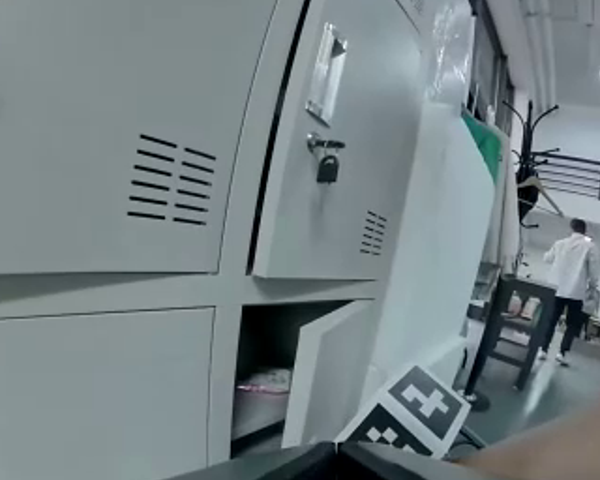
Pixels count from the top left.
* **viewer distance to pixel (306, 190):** 29.4 cm
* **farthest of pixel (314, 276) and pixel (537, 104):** pixel (537, 104)
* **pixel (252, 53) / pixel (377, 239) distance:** 29.7 cm
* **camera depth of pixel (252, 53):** 24.9 cm
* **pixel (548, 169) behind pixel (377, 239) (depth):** 405.0 cm
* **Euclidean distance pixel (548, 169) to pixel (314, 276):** 657.0 cm
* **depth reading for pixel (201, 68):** 21.8 cm
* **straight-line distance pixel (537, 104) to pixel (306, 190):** 623.8 cm
